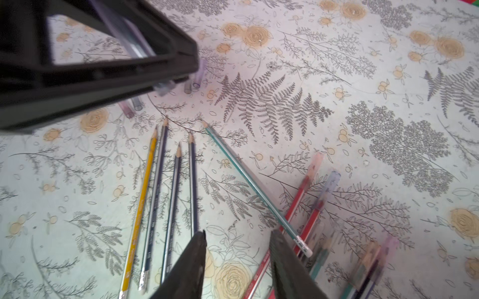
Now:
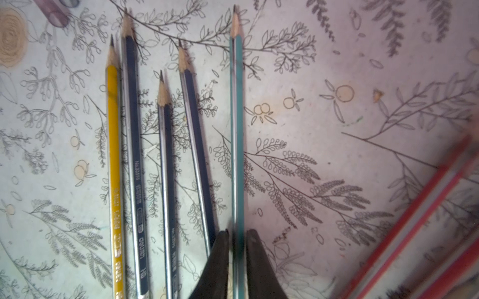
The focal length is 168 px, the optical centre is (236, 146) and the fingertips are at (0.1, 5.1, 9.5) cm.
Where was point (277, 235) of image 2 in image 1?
[230, 225]
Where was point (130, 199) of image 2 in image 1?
[149, 207]
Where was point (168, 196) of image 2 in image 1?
[173, 205]
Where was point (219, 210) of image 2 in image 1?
[200, 212]
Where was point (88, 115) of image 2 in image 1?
[132, 160]
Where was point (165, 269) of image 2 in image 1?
[164, 253]
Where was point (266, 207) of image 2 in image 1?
[225, 209]
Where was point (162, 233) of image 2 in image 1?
[165, 229]
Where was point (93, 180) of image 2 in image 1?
[125, 197]
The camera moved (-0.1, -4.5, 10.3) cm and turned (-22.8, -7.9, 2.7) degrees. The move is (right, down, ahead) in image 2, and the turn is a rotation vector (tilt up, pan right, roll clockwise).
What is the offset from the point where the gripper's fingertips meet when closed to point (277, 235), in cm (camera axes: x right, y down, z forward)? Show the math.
Match in image 1: (230, 225)
Lens distortion: small
With the camera's turn undone = (230, 225) rotated by (22.8, 7.9, -2.7) degrees = (255, 153)
Shift in y = 153 - 235 = -82 px
Pixels from centre = 153 - 146 = 7 px
Depth = (focal length * move down - pixels from centre * move ahead) / shift = (168 * (-4.5) - 7 * 10.3) / (-82) = (-756 - 72.1) / (-82) = -828.1 / (-82) = 10.1 cm
Right of the camera: about 2.4 cm
Down from the camera: about 5.0 cm
Offset = (right, down, depth) - fingertips = (2.4, 5.0, 10.1) - (0.1, 5.1, 9.5) = (2.3, -0.1, 0.6) cm
Between the fingers? maybe
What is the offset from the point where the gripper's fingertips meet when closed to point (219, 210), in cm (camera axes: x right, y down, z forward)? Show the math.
Match in image 1: (200, 212)
Lens distortion: small
With the camera's turn undone = (200, 212) rotated by (22.8, 7.9, -2.7) degrees = (227, 142)
Shift in y = 142 - 210 = -68 px
Pixels from centre = 142 - 146 = -4 px
Depth = (focal length * move down - pixels from centre * move ahead) / shift = (168 * (-4.5) - (-4) * 10.3) / (-68) = (-756 - (-41.2)) / (-68) = -714.8 / (-68) = 10.5 cm
Right of the camera: about -1.0 cm
Down from the camera: about 3.7 cm
Offset = (right, down, depth) - fingertips = (-1.0, 3.7, 10.5) - (0.1, 5.1, 9.5) = (-1.1, -1.4, 1.0) cm
Between the fingers? maybe
